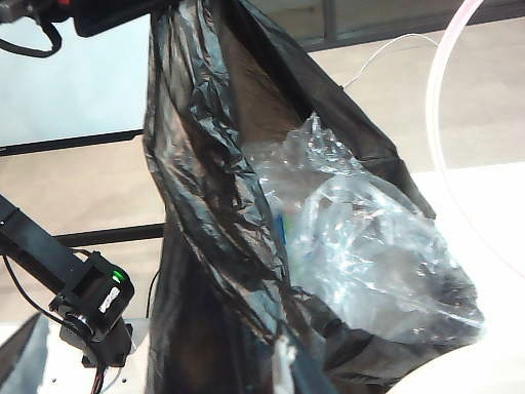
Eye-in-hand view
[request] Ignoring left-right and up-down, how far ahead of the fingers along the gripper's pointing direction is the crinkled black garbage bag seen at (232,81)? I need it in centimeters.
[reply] Only counting the approach direction, the crinkled black garbage bag seen at (232,81) is forward of the fingertip plane by 20.1 cm.
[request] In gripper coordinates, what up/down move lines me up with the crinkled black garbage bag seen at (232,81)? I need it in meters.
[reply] The up/down move of the end effector in its own frame that lines it up with the crinkled black garbage bag seen at (232,81) is 0.033 m down.
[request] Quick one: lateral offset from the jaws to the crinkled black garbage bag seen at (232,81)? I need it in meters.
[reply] Compared with the fingertips, the crinkled black garbage bag seen at (232,81) sits off to the side by 0.023 m right.
